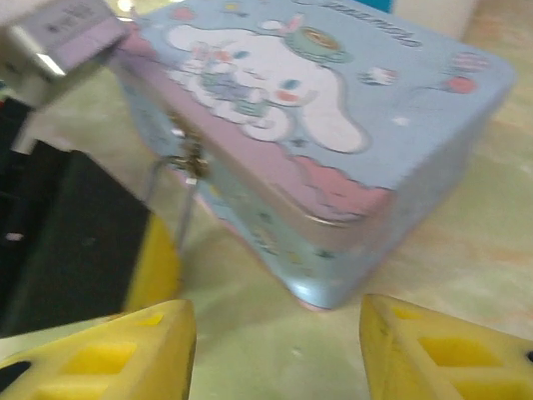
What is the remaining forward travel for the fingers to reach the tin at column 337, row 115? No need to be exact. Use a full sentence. Looking down the gripper's axis, the fingertips are behind the tin at column 337, row 115 by 0.08 m.
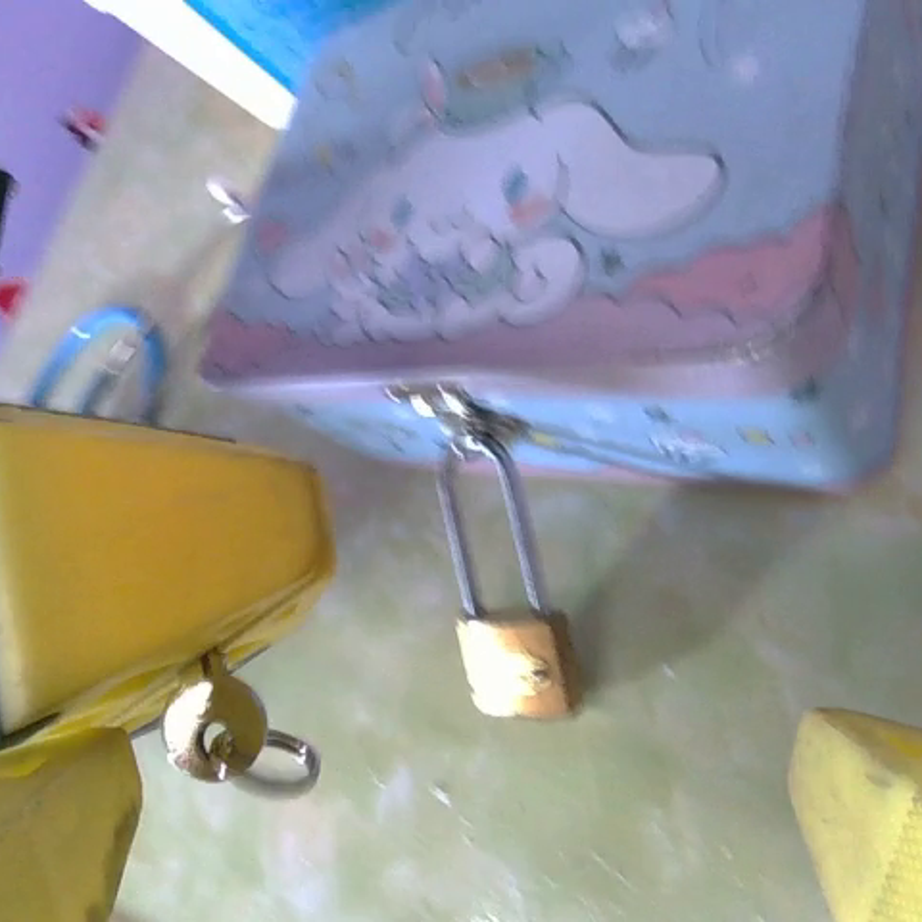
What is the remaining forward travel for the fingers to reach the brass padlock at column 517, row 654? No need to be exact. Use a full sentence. Looking down the gripper's axis, the fingertips are behind the brass padlock at column 517, row 654 by 0.08 m.
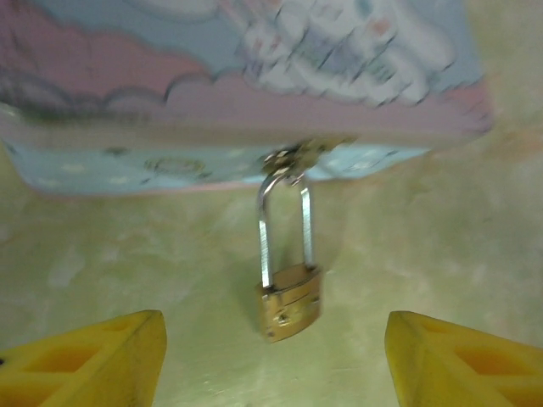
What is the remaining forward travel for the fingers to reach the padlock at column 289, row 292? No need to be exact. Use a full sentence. Looking down the gripper's axis, the fingertips are behind the padlock at column 289, row 292 by 0.03 m.
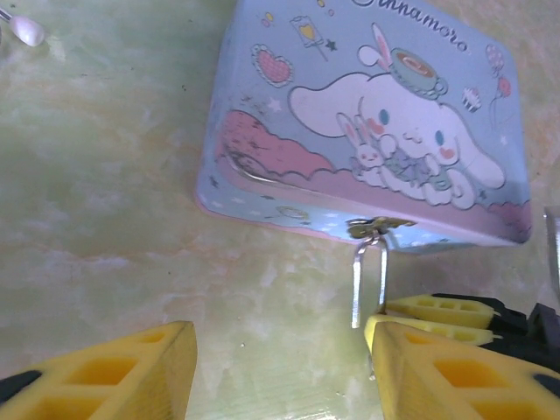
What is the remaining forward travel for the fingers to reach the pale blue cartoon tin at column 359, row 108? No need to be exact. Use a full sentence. Looking down the gripper's axis, the fingertips are behind the pale blue cartoon tin at column 359, row 108 by 0.09 m.
